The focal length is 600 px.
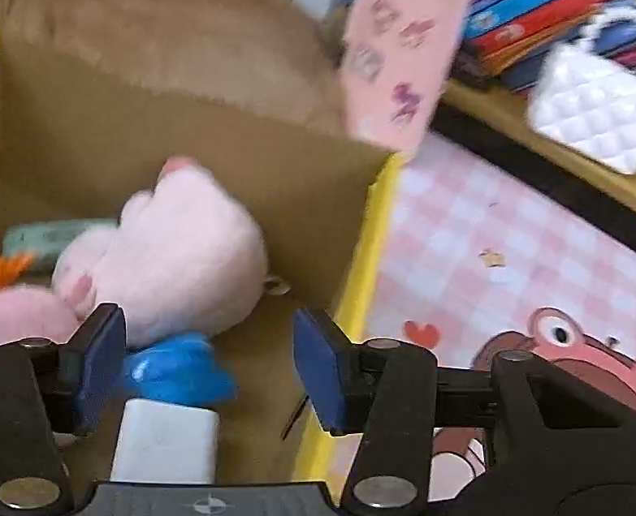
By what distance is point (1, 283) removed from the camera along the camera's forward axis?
251 millimetres

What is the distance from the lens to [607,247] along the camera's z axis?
50.8cm

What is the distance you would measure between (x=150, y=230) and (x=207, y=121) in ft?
0.21

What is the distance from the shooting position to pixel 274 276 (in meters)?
0.35

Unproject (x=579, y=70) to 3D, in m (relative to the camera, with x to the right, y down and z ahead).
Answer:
(0.239, -0.155, 0.488)

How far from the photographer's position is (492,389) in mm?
91

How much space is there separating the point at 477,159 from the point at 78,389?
1.679ft

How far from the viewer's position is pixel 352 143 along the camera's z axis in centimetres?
29.0

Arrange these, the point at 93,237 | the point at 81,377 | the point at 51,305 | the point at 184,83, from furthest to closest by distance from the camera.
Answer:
1. the point at 184,83
2. the point at 93,237
3. the point at 51,305
4. the point at 81,377

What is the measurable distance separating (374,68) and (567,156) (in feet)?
0.70

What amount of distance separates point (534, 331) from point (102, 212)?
29.8 centimetres

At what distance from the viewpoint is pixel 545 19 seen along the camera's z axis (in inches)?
21.19

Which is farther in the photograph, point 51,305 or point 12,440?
point 51,305

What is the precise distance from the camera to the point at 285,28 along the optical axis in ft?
1.49

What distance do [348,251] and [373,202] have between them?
0.173ft

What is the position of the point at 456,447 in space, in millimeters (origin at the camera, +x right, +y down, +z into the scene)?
(79, 106, 322)

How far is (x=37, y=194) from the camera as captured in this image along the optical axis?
0.35m

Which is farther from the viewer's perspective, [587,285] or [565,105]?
[565,105]

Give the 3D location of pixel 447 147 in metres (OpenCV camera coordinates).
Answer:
(0.122, -0.099, 0.551)

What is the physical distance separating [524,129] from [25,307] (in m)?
0.46

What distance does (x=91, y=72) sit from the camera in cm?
29.4

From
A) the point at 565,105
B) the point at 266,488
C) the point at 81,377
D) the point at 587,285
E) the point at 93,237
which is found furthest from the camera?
the point at 565,105

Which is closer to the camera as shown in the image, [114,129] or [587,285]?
[114,129]
